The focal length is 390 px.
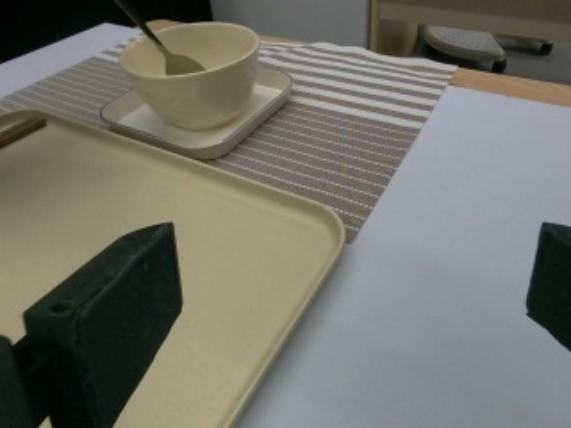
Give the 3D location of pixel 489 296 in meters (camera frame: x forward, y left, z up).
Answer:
(0.215, -0.119, -0.048)

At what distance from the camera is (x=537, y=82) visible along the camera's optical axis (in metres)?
0.41

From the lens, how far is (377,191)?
29.0 cm

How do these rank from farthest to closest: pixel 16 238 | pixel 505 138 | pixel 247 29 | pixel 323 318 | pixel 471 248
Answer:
1. pixel 247 29
2. pixel 505 138
3. pixel 16 238
4. pixel 471 248
5. pixel 323 318

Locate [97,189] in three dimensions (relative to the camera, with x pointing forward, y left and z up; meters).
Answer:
(0.319, 0.148, 0.019)

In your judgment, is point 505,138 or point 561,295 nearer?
point 561,295

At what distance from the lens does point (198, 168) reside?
0.31 meters

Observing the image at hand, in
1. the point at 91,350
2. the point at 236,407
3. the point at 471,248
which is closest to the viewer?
the point at 91,350

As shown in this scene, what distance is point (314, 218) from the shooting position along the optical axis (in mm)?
269

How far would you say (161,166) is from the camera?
0.33 metres

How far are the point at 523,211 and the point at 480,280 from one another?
7.6 centimetres

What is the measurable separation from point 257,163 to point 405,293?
0.545 ft

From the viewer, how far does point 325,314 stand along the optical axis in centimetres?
21.9

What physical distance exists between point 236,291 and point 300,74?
299 mm

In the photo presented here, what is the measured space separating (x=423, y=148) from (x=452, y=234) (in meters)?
0.10

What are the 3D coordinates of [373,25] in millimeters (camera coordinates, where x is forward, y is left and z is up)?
(1390, -325, 689)

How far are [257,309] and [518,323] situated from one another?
0.14 metres

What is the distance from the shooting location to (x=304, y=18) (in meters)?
1.50

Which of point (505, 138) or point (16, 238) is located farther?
point (505, 138)

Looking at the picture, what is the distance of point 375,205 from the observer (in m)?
0.28

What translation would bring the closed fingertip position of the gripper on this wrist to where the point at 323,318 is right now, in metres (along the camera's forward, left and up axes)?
(0.106, -0.004, -0.050)

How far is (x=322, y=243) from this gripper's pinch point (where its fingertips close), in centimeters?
14.4

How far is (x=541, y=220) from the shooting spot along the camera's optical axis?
0.25 m

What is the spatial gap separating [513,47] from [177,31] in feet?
6.29

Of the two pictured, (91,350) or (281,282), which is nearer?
(91,350)

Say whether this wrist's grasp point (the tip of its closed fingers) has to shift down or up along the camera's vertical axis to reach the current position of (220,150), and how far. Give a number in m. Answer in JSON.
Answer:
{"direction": "up", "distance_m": 0.062}

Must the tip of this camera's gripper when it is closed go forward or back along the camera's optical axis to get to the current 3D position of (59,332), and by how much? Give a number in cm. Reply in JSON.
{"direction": "back", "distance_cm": 4.9}
